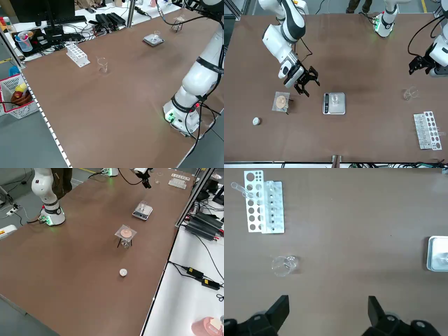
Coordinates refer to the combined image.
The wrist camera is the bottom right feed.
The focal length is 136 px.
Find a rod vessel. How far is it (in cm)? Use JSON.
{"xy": [284, 265], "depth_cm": 61.9}
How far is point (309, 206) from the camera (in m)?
0.595
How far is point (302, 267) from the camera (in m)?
0.617
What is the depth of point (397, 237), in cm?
59.4
